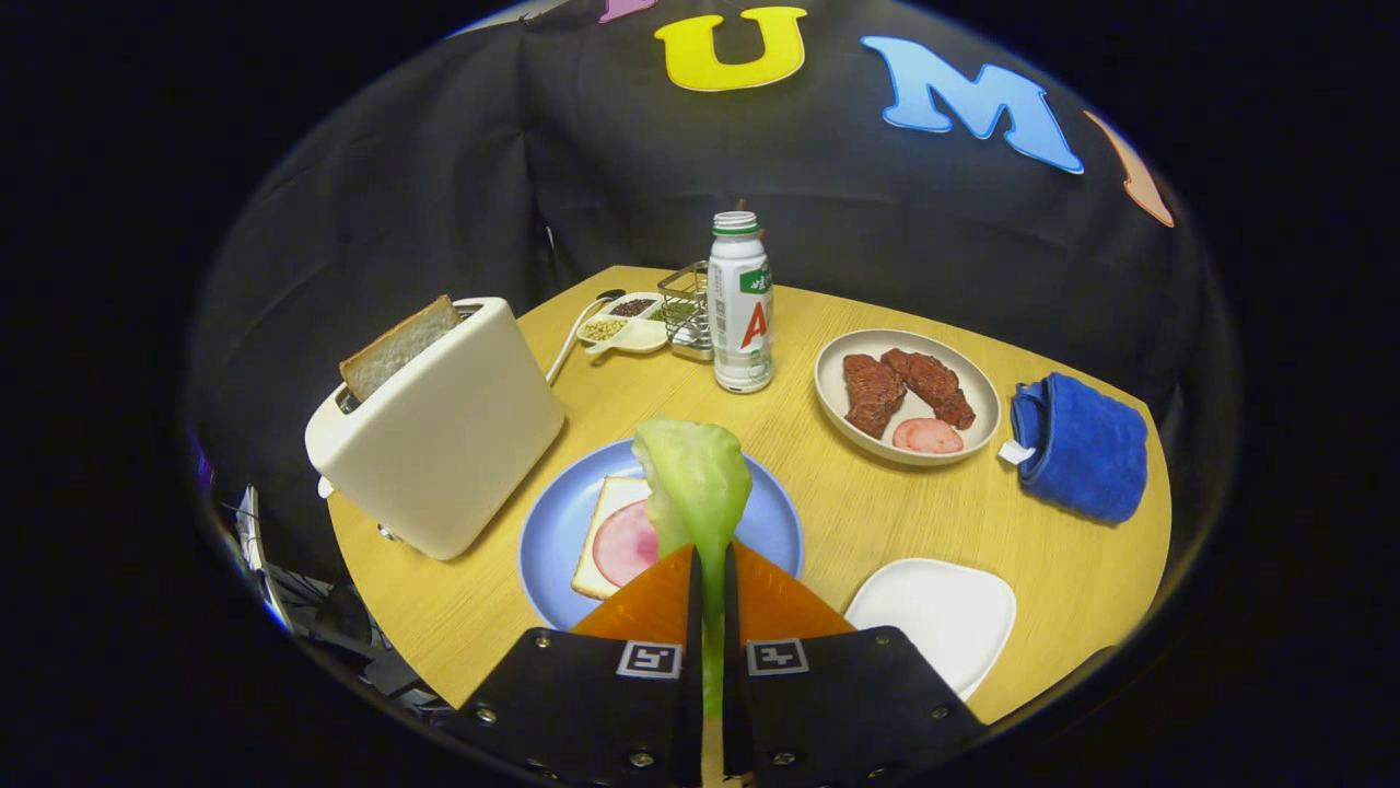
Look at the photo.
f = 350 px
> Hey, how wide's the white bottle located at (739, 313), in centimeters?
Roughly 5.9 centimeters.
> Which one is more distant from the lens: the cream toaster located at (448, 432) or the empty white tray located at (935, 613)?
the cream toaster
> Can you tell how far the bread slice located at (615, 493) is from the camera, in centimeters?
Its depth is about 22.2 centimeters.
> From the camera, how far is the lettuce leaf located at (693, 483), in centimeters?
Approximately 15.2 centimeters.
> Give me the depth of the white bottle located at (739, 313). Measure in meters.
Its depth is about 0.317 meters.
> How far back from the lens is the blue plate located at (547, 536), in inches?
Maybe 9.2 inches.
